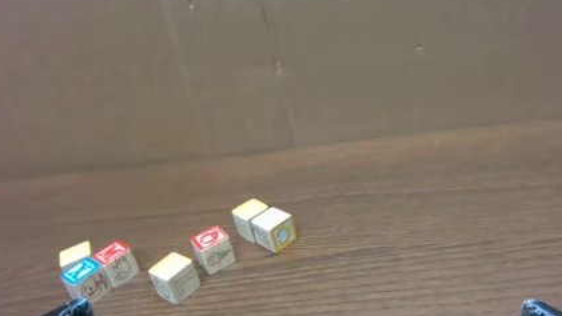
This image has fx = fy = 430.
The spot at 44,284 has a depth from the camera of 48 cm.
Of the spot at 43,184 and the spot at 235,266, the camera is closer to the spot at 235,266.
Going straight from the spot at 373,272 to the brown cardboard wall @ 307,35 covers 35 cm.
The camera depth at the brown cardboard wall @ 307,35 is 59 cm.
